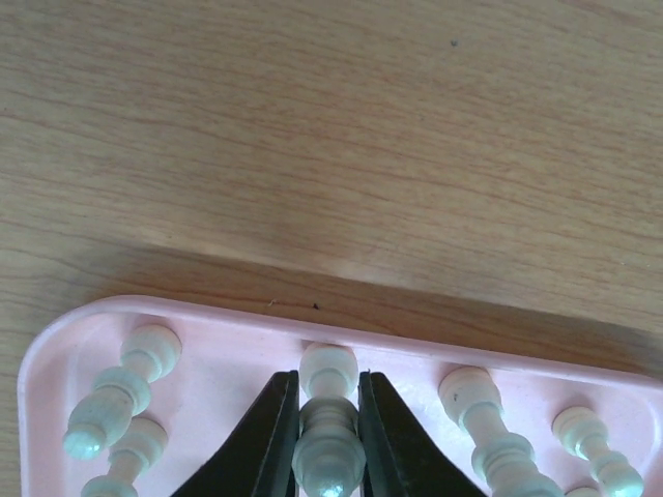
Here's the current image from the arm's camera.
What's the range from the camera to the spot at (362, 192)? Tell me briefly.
11.5 cm or so.
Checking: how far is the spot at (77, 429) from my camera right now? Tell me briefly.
8.6 cm or so.
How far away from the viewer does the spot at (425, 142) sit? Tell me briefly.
It's 11.1 cm away.
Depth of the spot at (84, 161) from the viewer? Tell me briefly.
Looks like 11.0 cm.
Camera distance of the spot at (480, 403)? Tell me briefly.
Somewhere near 11.9 cm.
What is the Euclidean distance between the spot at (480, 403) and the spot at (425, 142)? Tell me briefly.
About 7.8 cm apart.
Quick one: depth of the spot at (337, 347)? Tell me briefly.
Around 12.2 cm.
